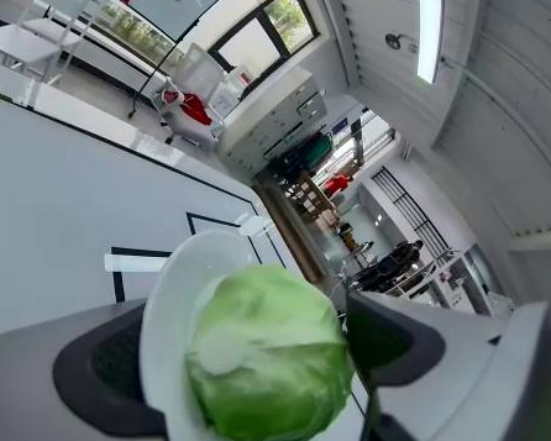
Guess how far the spot at <114, 68> is from the lens. Measure in centimeters. Reply in plain English.
108 cm, roughly.
What depth would a depth sensor at the camera report for the spot at <248, 168>, in centimeters? Reply in plain English.
I'd say 310 cm.
closer one? the spot at <331, 56> / the spot at <197, 108>
Reply in plain English.
Going with the spot at <197, 108>.
What's the camera depth reading for the spot at <243, 95>, in centimeters? Reply in plain English.
The depth is 259 cm.
Depth estimate for the spot at <315, 113>, please. Measure in centimeters. Reply in plain English.
275 cm, roughly.
